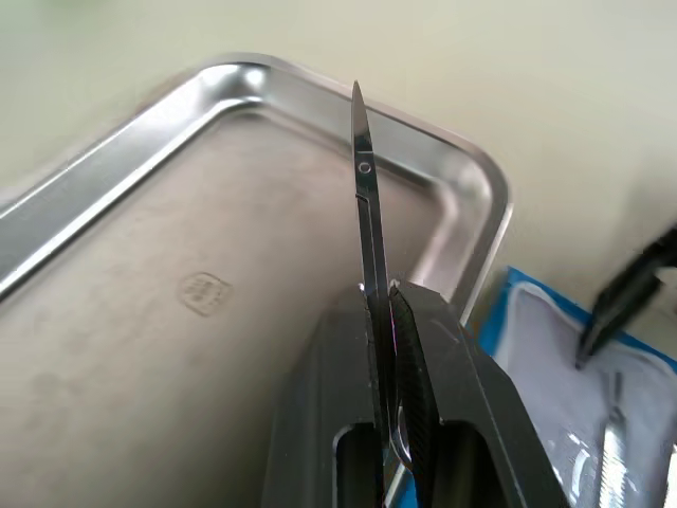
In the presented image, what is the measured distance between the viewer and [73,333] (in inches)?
7.46

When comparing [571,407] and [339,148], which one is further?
[339,148]

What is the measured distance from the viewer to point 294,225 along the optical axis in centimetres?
23.2

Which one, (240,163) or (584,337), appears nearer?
(584,337)

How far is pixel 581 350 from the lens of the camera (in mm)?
189

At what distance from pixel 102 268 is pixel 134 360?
55mm

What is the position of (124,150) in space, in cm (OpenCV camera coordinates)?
(-12.1, -5.7, 23.4)

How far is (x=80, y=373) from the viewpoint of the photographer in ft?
0.592

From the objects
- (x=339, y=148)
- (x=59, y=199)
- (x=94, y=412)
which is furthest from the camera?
(x=339, y=148)

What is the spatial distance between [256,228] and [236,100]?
104mm

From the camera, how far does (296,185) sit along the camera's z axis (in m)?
0.250

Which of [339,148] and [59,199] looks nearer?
[59,199]

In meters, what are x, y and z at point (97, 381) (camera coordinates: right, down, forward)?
(-0.104, 0.056, 0.179)

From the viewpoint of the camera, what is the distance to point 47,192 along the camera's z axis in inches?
8.14

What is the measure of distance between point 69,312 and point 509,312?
21.0 centimetres

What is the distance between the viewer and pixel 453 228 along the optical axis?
235 mm

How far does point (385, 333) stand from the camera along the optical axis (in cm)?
8.8

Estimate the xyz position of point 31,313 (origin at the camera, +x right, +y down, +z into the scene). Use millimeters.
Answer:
(-144, 29, 194)

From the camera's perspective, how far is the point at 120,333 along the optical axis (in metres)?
0.191

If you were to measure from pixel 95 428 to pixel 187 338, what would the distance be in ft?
0.163

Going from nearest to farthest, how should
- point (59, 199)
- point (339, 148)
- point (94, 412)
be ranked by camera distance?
1. point (94, 412)
2. point (59, 199)
3. point (339, 148)

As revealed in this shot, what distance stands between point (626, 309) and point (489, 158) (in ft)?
0.346
